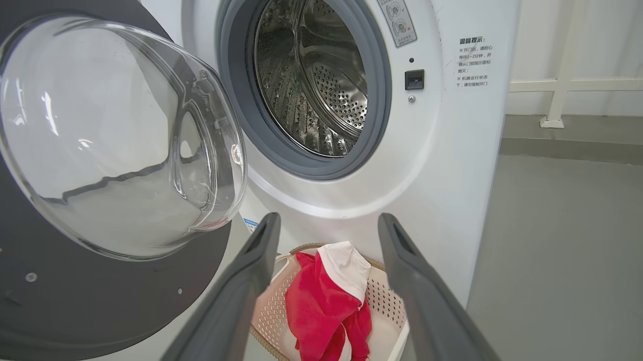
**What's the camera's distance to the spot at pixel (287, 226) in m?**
0.624 m

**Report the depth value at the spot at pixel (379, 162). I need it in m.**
0.401 m

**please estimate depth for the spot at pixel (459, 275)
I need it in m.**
0.411 m

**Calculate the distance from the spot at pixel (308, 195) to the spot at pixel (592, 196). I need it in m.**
0.843 m

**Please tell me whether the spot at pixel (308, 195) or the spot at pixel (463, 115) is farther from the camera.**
The spot at pixel (308, 195)

